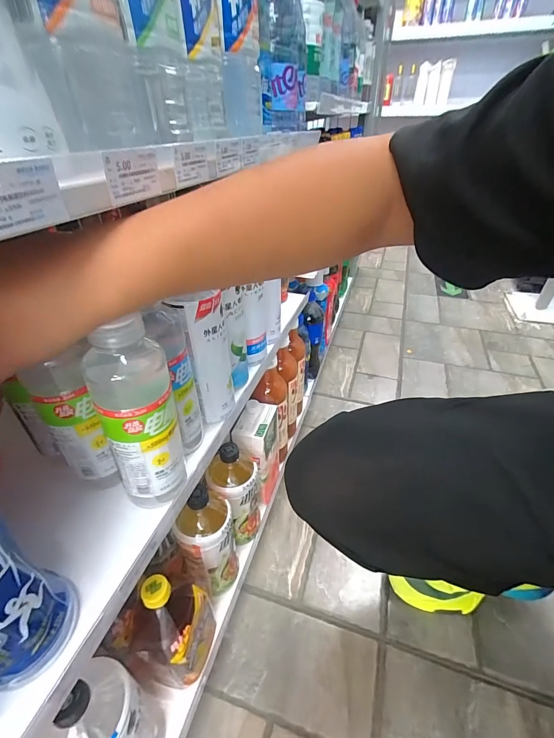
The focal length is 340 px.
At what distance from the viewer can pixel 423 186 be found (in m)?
0.231

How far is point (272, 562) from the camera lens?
2.255 feet

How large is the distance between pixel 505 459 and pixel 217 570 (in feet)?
1.376

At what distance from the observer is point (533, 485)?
322mm

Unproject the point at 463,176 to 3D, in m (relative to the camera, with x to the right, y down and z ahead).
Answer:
(0.116, -0.119, 0.210)

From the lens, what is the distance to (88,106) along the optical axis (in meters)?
0.209

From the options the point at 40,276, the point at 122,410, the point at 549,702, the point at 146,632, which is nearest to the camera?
the point at 40,276

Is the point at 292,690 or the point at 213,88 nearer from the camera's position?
the point at 213,88

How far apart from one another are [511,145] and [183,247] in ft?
0.657

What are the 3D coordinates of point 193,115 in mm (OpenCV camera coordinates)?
(-72, -218, 292)

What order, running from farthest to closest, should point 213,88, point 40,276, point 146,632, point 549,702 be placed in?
1. point 549,702
2. point 146,632
3. point 213,88
4. point 40,276

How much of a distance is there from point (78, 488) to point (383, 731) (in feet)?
1.829

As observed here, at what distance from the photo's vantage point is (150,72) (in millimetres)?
244

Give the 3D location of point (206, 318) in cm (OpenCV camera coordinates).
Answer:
(-7.6, -5.4, 36.6)

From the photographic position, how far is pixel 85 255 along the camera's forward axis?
197 mm

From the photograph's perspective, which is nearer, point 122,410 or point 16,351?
point 16,351

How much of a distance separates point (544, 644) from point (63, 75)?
93.0cm

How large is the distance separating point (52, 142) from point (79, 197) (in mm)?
30

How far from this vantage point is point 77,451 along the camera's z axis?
33.1 cm

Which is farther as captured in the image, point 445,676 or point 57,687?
point 445,676

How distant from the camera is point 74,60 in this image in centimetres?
19.7

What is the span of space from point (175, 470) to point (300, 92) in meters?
0.566

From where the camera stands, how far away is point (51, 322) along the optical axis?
211 millimetres
